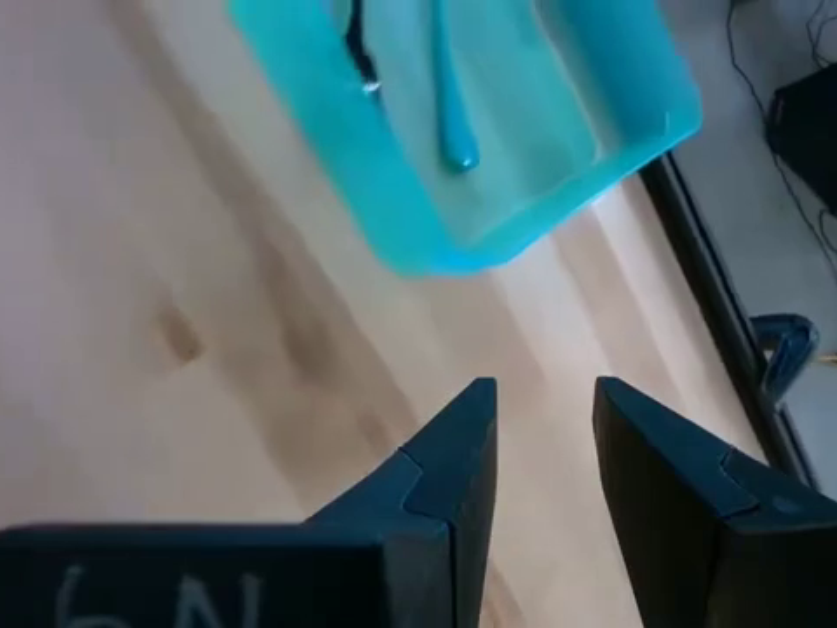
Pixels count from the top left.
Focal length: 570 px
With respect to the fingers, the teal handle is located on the left.
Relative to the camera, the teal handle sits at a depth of 28 cm.
